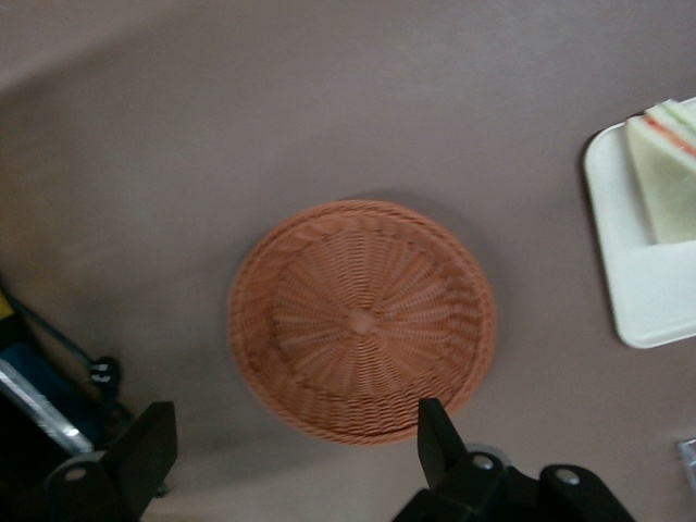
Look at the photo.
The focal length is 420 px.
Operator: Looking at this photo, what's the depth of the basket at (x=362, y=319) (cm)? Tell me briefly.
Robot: About 50.5 cm.
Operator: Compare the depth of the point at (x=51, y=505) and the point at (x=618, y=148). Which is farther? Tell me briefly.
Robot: The point at (x=618, y=148), it's more distant.
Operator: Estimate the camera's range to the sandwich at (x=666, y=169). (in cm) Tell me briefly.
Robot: The depth is 44.2 cm.
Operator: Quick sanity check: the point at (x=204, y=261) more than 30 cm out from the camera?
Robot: yep
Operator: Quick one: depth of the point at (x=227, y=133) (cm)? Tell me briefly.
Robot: Depth: 46.2 cm.
